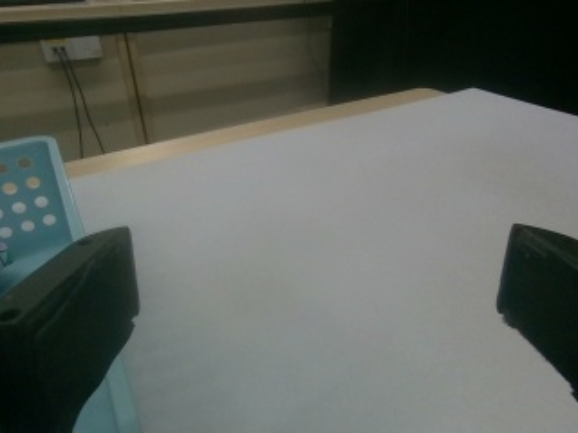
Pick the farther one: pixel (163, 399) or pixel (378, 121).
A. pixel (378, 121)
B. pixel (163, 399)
A
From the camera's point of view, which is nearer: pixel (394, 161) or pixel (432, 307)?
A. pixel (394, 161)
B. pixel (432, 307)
B
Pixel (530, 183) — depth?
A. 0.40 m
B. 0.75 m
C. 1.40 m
A
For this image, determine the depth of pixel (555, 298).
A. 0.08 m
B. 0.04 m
A
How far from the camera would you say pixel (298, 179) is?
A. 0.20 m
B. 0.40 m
B
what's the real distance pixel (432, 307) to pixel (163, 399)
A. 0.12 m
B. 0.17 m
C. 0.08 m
B
